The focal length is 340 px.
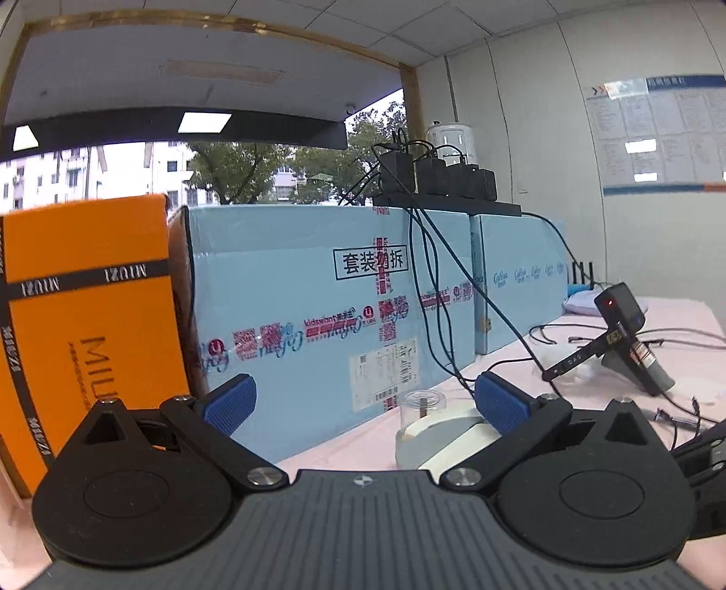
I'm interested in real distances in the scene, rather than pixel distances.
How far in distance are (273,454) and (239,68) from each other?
10.661ft

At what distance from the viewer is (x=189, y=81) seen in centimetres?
243.9

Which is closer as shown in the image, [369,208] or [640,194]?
[369,208]

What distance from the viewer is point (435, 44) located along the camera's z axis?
227.7cm

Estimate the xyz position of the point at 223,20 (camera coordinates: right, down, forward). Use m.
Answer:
(-0.998, -1.960, 1.654)

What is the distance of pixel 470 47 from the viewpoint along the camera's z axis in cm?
224.0

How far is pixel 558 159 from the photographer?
78.35 inches

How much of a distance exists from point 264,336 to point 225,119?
379.9 cm

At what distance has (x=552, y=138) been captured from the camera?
6.497 feet

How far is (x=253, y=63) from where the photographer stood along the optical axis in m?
2.40

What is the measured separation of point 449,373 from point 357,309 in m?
0.20

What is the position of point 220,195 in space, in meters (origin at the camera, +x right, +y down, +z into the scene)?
(-1.574, -1.111, 3.388)

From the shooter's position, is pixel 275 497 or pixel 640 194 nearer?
pixel 275 497

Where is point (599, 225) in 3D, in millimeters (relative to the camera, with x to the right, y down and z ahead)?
(1587, -483, 1855)

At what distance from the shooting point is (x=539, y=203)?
7.153 feet

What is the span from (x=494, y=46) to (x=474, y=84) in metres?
0.41

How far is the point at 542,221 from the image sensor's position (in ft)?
2.62

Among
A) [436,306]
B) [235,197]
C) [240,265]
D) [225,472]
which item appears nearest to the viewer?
[225,472]

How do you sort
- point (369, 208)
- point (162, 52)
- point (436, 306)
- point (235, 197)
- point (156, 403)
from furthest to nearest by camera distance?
point (235, 197)
point (162, 52)
point (436, 306)
point (369, 208)
point (156, 403)

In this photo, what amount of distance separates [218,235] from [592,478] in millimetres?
330

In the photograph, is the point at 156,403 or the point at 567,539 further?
the point at 156,403

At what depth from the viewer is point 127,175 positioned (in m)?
2.72

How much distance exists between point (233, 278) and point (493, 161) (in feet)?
8.51
